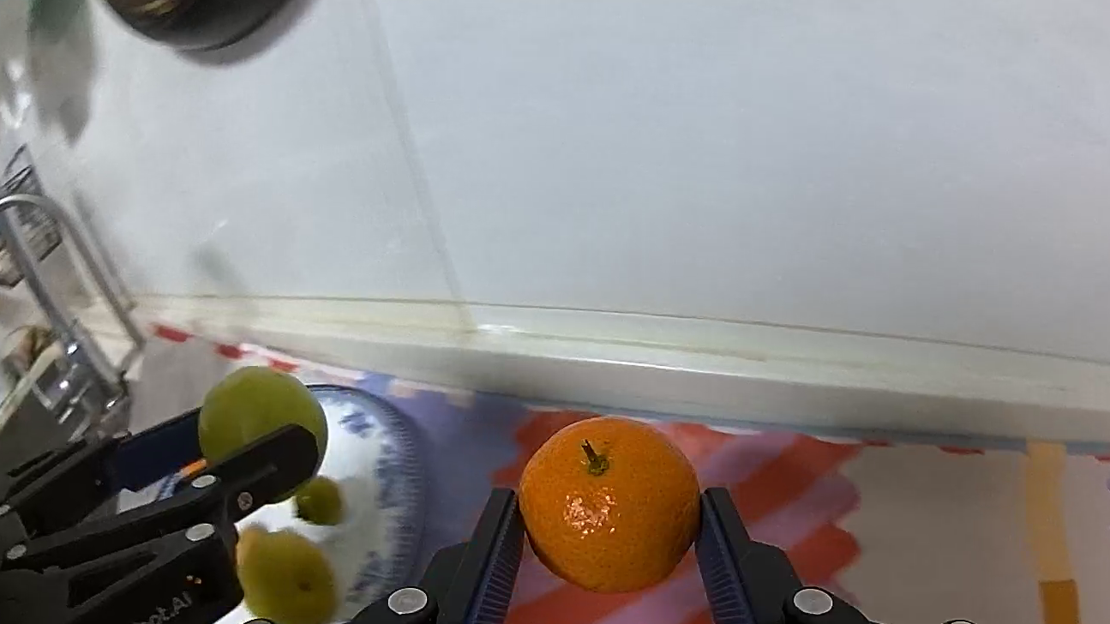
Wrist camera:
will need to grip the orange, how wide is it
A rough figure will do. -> 4 centimetres.
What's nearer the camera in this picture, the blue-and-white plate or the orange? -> The orange.
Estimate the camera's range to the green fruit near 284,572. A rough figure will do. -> 18 centimetres.
